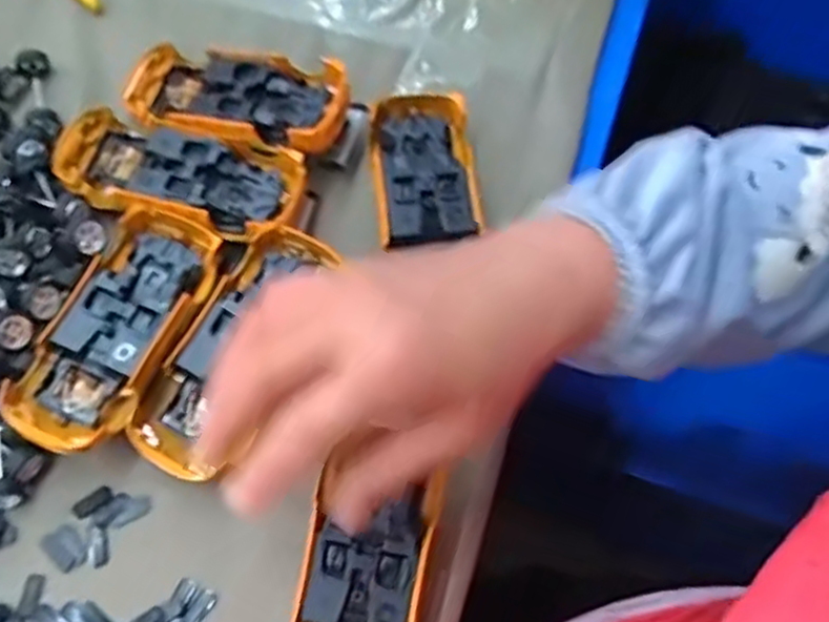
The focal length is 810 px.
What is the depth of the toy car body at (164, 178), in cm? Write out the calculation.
Edges: (54, 148), (300, 206)
Actual span ≈ 13.6 cm
Span in the image = √((300 − 54)² + (206 − 148)²) = 253 px
Depth = focal length × actual span / span in the image = 810 × 13.6 / 253 = 43.5 cm
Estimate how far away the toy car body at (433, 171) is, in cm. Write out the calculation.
Edges: (415, 94), (434, 245)
Actual span ≈ 8.3 cm
Span in the image = √((434 − 415)² + (245 − 94)²) = 152 px
Depth = focal length × actual span / span in the image = 810 × 8.3 / 152 = 44.2 cm
